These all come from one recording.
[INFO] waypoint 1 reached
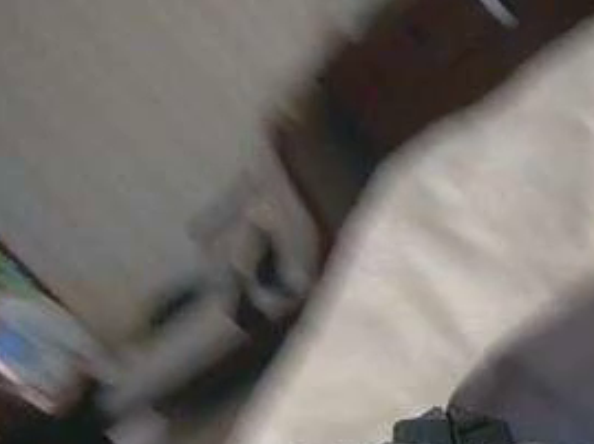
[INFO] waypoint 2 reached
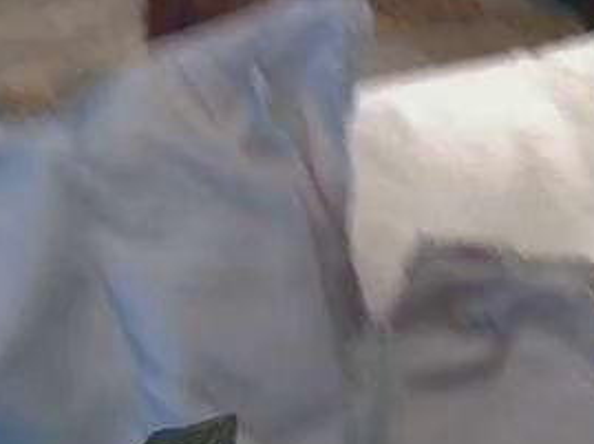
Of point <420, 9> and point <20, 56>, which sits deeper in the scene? Point <420, 9>.
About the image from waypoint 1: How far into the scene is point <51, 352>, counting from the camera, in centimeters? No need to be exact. 386 cm.
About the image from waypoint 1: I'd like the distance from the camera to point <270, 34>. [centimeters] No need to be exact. 368 cm.
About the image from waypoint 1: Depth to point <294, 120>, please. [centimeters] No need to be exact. 307 cm.
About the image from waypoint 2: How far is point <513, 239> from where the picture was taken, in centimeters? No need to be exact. 45 cm.
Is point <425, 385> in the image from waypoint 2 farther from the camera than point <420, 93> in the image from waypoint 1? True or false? False.
